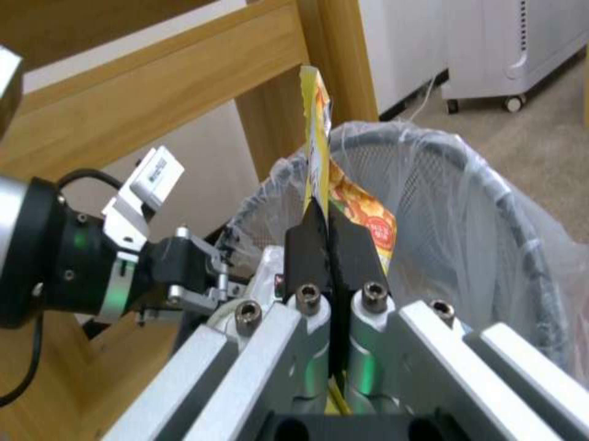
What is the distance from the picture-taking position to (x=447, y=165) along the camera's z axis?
239 mm

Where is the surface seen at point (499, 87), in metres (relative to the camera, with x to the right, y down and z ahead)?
(0.727, -0.360, 1.052)

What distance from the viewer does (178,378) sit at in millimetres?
65

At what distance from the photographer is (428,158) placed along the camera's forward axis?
0.803ft

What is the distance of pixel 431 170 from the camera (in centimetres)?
24.6

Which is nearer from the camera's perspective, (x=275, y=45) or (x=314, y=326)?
(x=314, y=326)

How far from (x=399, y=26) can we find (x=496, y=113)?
567 mm

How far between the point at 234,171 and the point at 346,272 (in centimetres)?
105.2

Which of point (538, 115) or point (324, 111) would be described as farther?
point (538, 115)

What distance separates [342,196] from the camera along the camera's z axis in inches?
6.18

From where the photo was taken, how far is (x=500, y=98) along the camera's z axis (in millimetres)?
1171

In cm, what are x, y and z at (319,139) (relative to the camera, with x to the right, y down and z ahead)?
(1.0, -2.7, 13.2)

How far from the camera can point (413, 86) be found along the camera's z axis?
4.925 ft

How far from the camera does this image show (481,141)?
3.228 ft

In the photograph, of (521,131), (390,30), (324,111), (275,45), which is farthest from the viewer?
(390,30)

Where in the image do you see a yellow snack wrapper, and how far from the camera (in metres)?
(318, 152), 0.132 metres

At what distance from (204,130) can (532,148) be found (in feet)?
3.35

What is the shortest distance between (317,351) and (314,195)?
0.198 feet
